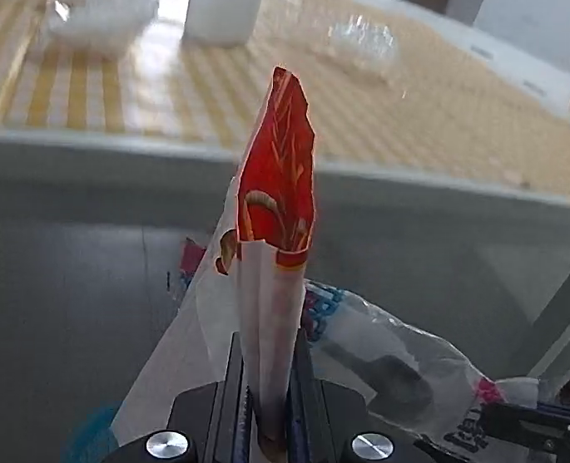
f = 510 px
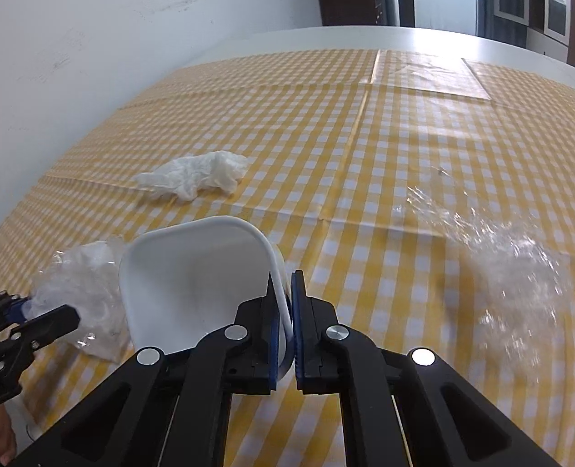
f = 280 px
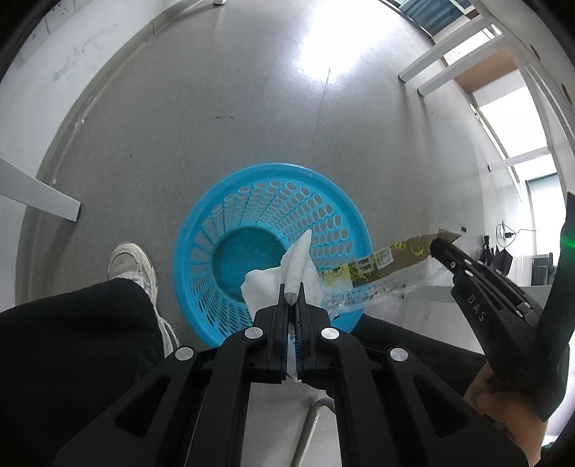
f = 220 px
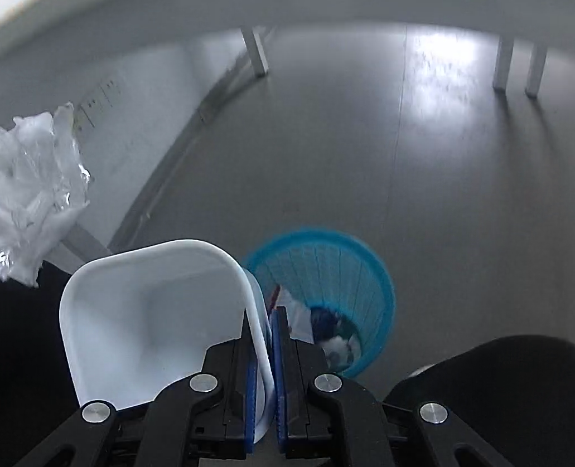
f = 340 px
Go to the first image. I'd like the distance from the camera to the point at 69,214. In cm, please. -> 25.4
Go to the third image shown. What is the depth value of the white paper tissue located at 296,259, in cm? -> 14.0
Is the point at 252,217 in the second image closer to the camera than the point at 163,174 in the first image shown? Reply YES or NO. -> YES
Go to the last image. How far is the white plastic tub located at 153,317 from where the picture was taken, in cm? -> 12.6
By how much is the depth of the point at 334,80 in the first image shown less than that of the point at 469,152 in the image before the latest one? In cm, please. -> 58.4
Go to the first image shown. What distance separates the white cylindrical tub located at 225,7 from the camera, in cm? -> 42.1
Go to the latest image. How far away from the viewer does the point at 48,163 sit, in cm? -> 11.5
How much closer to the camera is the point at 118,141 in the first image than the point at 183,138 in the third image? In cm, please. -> 22.3
